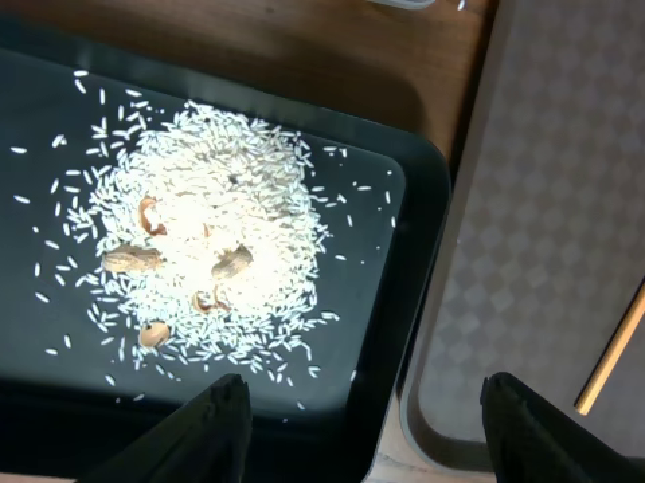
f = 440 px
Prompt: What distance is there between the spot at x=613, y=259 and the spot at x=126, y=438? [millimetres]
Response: About 290 mm

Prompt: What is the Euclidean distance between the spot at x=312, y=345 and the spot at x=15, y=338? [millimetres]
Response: About 147 mm

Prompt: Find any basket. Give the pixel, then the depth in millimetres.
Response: Basket not found

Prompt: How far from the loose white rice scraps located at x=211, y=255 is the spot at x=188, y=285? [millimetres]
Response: About 21 mm

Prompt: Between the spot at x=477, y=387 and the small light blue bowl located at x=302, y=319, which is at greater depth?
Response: Not visible

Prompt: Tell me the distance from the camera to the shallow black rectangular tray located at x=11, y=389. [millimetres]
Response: About 233 mm

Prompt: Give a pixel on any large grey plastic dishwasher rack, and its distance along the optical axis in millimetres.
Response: Not in this picture

